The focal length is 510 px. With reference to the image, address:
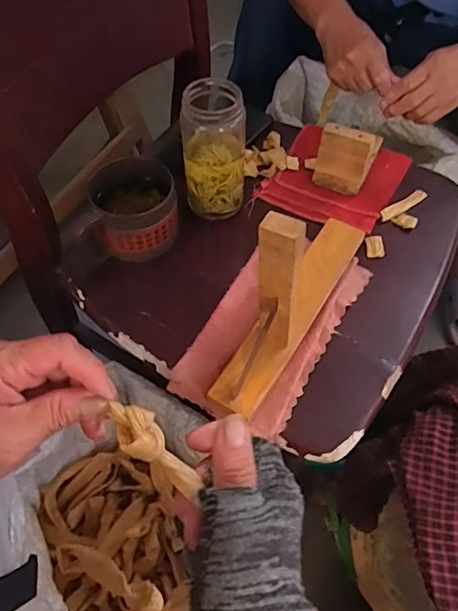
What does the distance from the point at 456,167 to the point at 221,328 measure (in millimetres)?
500

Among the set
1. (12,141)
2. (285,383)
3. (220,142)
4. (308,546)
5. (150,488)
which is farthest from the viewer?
(12,141)

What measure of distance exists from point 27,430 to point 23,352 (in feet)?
0.14

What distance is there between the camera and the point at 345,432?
47.9cm

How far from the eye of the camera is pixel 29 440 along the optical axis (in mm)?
274

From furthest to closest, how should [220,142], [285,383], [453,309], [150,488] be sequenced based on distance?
[453,309], [150,488], [220,142], [285,383]

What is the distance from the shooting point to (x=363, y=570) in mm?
717

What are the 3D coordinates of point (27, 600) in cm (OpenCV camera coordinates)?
(-18.1, 26.4, 46.3)

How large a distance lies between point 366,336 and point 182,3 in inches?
17.87

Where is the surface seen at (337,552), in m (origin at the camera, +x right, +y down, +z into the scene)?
(0.172, 0.392, 0.822)

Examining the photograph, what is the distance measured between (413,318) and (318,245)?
5.09 inches

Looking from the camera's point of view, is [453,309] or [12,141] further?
[453,309]

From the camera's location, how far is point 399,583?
25.90 inches

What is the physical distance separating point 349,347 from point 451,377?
191 mm

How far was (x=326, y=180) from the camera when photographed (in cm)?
65.0

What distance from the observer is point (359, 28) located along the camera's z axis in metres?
0.74

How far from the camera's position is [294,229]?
1.245 feet

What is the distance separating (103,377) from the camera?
0.961 ft

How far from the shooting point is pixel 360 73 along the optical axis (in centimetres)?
72.0

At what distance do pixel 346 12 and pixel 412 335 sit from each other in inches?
19.63

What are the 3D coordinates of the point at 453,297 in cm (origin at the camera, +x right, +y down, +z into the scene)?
(46.0, -1.7, 104.8)

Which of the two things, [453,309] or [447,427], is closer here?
[447,427]

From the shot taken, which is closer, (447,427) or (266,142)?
(447,427)
